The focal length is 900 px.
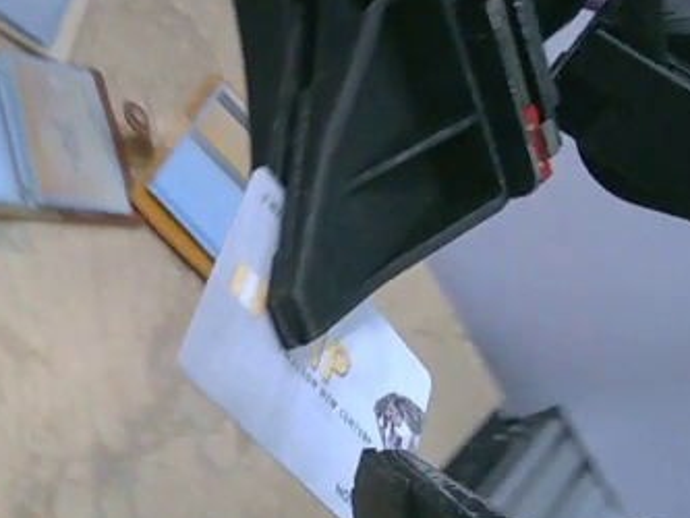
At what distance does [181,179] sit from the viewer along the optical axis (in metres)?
0.529

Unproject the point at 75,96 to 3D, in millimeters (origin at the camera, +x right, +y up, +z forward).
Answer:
(-153, 93, 494)

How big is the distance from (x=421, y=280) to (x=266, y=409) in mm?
523

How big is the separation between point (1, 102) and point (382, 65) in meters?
0.292

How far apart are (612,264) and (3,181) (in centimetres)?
46.6

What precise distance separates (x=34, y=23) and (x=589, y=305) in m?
0.464

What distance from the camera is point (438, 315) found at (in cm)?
70.6

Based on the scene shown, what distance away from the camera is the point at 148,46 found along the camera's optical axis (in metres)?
0.582

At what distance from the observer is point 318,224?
0.199 m

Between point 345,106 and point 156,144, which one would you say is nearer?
point 345,106

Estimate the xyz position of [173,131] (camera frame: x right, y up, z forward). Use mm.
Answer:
(-109, 80, 557)

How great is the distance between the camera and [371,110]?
0.724ft

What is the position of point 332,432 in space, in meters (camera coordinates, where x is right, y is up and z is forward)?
(-0.004, -0.040, 0.208)

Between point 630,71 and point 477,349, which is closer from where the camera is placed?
point 630,71

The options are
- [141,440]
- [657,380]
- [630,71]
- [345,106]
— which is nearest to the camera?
[345,106]

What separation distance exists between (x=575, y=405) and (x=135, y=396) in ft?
1.415

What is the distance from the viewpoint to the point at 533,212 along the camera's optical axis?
73.2 cm

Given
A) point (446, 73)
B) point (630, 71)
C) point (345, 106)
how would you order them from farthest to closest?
point (630, 71) → point (446, 73) → point (345, 106)

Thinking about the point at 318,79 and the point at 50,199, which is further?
the point at 50,199

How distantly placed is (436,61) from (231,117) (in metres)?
0.383

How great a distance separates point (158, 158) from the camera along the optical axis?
20.82 inches

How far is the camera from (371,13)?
0.705ft

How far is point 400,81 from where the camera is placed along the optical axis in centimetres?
22.9
